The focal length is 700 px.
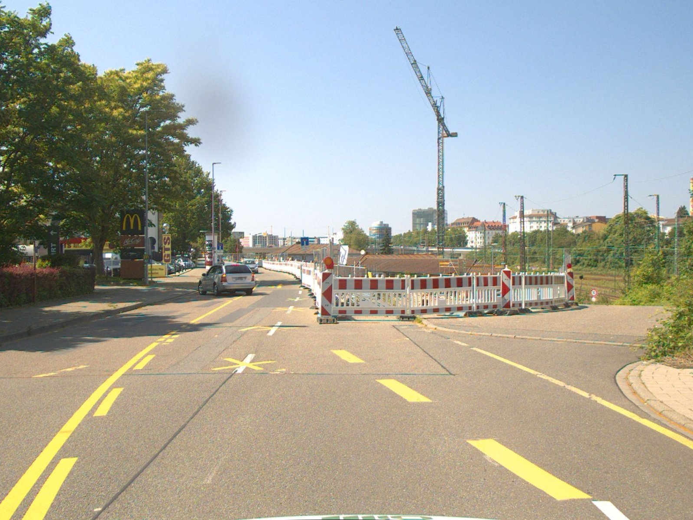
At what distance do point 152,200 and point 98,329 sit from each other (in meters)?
32.3

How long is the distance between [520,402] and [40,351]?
8.64 meters

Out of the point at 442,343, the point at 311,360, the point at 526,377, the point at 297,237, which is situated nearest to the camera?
the point at 526,377

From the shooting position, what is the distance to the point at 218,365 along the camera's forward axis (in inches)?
395

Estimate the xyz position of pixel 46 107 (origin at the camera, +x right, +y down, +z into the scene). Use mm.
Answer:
(-14976, -7245, 34697)

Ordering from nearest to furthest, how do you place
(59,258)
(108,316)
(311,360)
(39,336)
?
(311,360)
(39,336)
(108,316)
(59,258)

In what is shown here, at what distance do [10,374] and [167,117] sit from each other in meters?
36.6

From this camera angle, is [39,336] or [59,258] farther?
[59,258]

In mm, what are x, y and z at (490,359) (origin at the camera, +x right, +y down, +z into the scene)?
(2185, 1427, 10627)

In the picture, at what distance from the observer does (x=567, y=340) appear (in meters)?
12.9

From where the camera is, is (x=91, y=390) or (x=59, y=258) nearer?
(x=91, y=390)

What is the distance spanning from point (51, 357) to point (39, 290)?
44.9 feet

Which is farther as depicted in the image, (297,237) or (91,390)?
(297,237)

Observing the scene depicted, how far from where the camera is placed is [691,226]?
29074mm

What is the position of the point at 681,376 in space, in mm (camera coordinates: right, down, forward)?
(4158, 1376, 8743)

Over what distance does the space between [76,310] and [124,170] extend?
23733 mm

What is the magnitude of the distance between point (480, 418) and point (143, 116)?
41434 millimetres

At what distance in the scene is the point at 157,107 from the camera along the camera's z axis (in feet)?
146

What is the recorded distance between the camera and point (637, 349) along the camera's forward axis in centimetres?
1165

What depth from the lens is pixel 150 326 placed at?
16790mm

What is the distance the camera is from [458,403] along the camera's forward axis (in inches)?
284

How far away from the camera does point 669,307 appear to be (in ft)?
35.7

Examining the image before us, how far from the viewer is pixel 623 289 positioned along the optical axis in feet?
155
